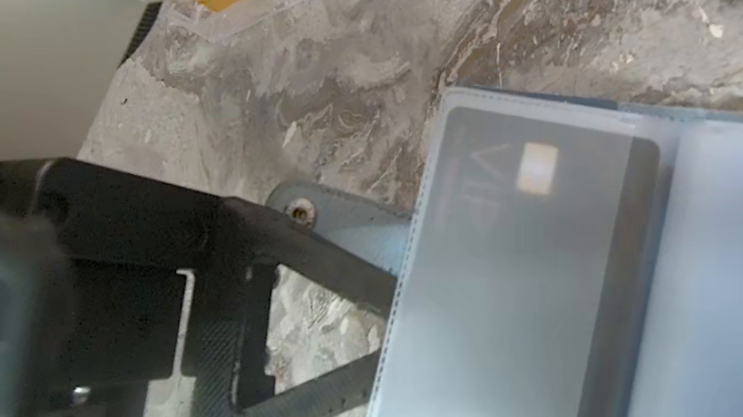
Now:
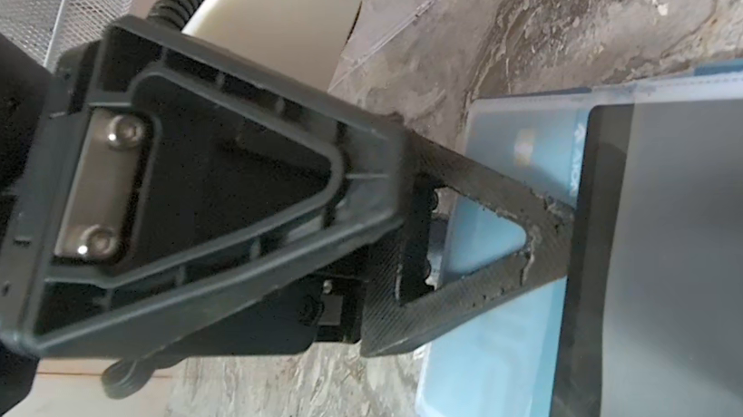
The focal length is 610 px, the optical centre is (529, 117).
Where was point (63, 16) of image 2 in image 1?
out of view
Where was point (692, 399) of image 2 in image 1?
out of view
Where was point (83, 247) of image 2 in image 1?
moved
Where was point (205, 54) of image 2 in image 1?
moved
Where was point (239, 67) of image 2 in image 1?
moved
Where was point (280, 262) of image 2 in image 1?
moved
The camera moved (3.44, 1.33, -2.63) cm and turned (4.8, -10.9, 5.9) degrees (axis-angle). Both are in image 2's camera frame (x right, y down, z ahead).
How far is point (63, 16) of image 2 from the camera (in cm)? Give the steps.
In image 1: out of view, so can't triangulate
Estimated depth: about 62.6 cm
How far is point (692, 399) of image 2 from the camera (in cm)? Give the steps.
In image 1: out of view, so can't triangulate
Estimated depth: about 11.3 cm
